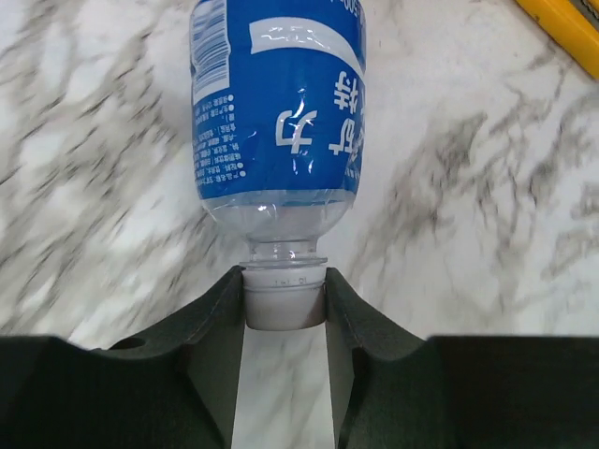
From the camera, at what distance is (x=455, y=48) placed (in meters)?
0.202

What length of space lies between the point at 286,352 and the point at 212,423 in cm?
9.8

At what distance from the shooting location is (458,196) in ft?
0.662

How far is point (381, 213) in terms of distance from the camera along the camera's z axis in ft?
0.635

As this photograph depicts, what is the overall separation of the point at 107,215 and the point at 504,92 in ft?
0.727

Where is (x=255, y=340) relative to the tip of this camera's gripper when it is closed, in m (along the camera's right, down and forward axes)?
(-0.016, 0.036, 0.033)

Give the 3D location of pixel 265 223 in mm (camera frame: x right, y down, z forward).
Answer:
(-12, -2, 120)

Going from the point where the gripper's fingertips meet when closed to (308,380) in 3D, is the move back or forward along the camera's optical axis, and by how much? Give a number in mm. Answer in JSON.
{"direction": "forward", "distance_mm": 37}

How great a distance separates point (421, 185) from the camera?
198 mm

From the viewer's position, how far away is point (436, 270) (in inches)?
7.84

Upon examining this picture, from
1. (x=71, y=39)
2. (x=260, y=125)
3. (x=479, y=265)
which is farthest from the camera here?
(x=479, y=265)

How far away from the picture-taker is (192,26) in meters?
0.120

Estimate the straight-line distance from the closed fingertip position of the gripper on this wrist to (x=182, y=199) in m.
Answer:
0.066

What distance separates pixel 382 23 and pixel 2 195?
0.204m

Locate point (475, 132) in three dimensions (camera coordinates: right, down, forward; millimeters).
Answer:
(97, -54, 204)

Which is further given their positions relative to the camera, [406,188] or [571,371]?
[406,188]

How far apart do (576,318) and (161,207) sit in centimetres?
24.1

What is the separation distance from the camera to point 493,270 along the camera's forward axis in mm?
205

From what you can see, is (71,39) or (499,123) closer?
(71,39)

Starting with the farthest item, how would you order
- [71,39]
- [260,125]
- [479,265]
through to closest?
[479,265] > [71,39] > [260,125]

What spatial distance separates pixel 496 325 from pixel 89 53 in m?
0.252

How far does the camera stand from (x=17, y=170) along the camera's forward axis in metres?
0.164

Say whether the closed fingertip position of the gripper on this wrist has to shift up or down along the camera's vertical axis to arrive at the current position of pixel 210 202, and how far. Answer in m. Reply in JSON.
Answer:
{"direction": "up", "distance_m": 0.028}

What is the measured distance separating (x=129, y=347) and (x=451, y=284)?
174 mm

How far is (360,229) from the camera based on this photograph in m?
0.192

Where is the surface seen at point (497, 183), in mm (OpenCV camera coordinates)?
(110, -26, 206)
